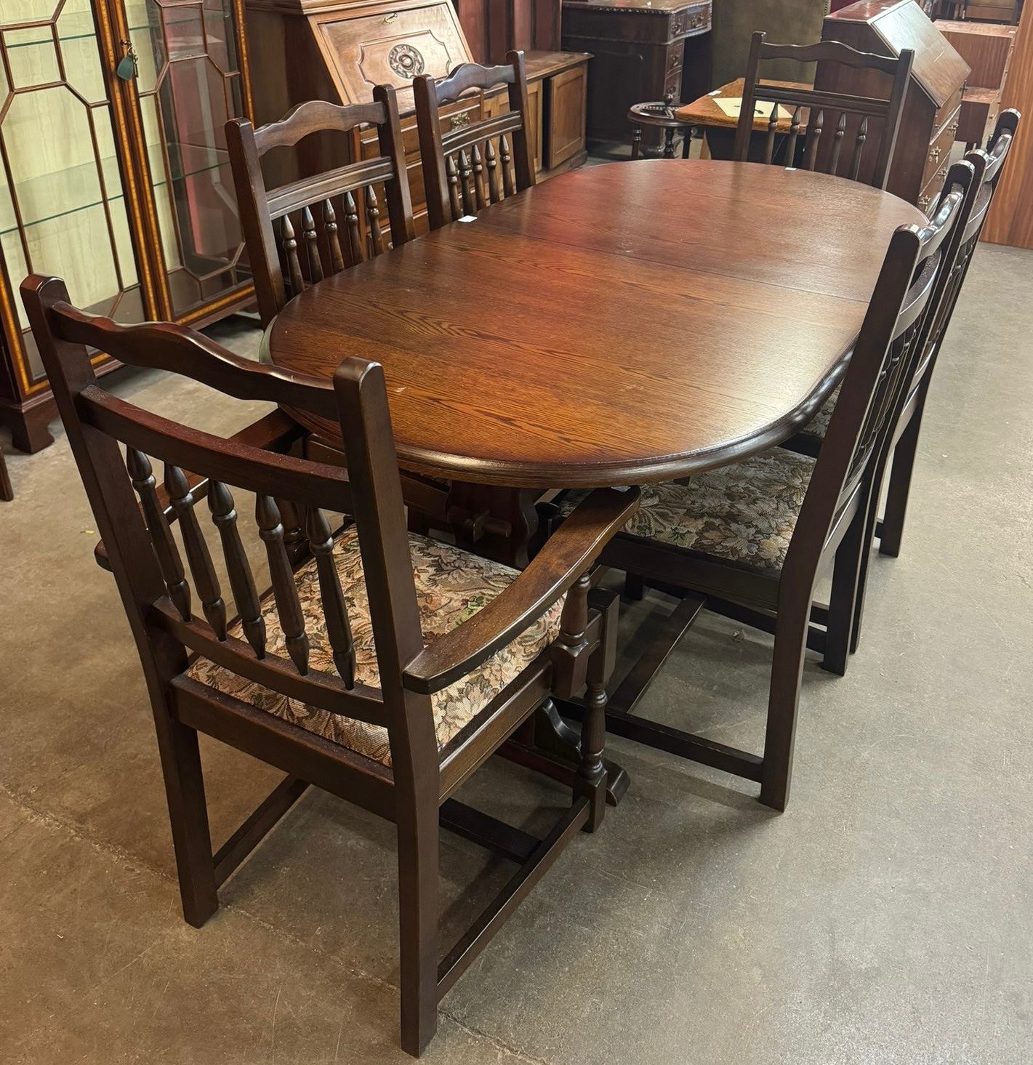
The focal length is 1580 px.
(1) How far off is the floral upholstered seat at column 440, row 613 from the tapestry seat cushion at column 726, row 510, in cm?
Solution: Approx. 62.0 cm.
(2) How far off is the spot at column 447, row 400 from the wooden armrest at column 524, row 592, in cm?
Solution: Approx. 42.2 cm.
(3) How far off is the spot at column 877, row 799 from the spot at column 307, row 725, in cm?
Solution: Approx. 114.0 cm.
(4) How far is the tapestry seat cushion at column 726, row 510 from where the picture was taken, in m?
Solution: Approx. 2.773 m.
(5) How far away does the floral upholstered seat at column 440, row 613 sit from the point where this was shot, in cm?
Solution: Approx. 242.5 cm.
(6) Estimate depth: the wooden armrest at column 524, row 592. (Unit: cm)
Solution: Approx. 213.4 cm.
